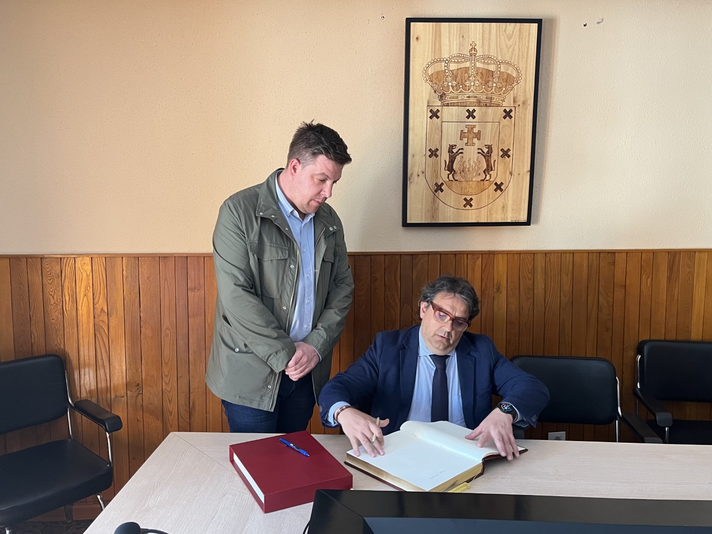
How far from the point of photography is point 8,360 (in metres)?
2.68

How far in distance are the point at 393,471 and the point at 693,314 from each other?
2.21 m

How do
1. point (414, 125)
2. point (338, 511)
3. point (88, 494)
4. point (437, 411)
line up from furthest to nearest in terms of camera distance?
point (414, 125) > point (88, 494) > point (437, 411) > point (338, 511)

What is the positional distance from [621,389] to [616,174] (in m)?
1.12

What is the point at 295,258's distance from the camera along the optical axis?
2.14 metres

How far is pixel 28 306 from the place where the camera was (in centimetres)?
266

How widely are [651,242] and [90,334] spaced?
112 inches

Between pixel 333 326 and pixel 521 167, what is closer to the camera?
pixel 333 326

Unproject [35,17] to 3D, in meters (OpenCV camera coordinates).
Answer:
(-1.47, -1.14, 2.53)

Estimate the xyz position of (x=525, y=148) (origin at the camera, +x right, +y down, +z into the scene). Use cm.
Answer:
(83, -58, 270)

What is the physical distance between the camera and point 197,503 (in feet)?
4.41

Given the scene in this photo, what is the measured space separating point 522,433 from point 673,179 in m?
1.68

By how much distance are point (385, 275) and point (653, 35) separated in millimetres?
1745

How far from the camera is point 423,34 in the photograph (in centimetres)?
258

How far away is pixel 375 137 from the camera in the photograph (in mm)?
2682

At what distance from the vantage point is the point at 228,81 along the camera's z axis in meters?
2.61

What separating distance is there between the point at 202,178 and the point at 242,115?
14.2 inches

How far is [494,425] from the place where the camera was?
1596 millimetres

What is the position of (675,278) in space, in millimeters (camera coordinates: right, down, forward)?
(1642, 61, 2830)

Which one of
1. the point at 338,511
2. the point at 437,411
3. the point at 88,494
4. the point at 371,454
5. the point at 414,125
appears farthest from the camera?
the point at 414,125

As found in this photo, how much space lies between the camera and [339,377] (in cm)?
189

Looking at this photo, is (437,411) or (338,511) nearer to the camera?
(338,511)

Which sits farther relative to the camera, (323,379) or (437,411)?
(323,379)
